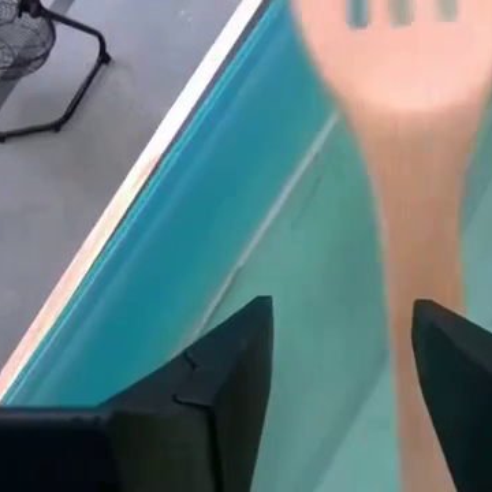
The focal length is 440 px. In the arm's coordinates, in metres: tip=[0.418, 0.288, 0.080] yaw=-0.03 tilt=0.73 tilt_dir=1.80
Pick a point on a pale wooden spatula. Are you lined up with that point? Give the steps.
Pale wooden spatula: pixel (406, 66)
Going straight down, the gripper lands at: (367, 355)
Error right in the picture: about 0.021 m
Error up in the picture: about 0.066 m
Picture right, in the arm's axes = (cos(yaw), sin(yaw)) = (cos(-0.03), sin(-0.03)) = (1.000, -0.030)
Picture up, in the arm's axes = (-sin(yaw), cos(yaw)) = (0.030, 1.000)
Move = error right * picture right + error up * picture up = 0.021 * (1.000, -0.030) + 0.066 * (0.030, 1.000) = (0.023, 0.065) m
New position = tip + move = (0.418, 0.288) + (0.023, 0.065) = (0.441, 0.353) m
Distance to move = sqrt(0.023^2 + 0.065^2) = 0.069 m
Lined up (within 0.02 m)? 0.069 >= 0.02, so no
